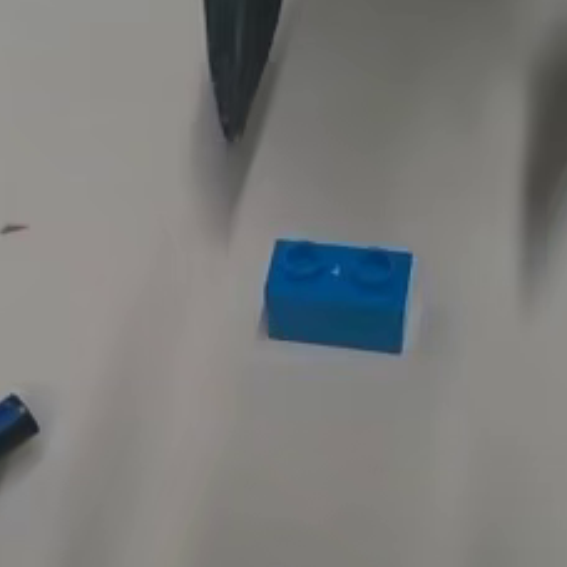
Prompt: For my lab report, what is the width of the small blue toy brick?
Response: about 1.2 inches

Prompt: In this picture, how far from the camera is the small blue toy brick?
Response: about 8.7 inches

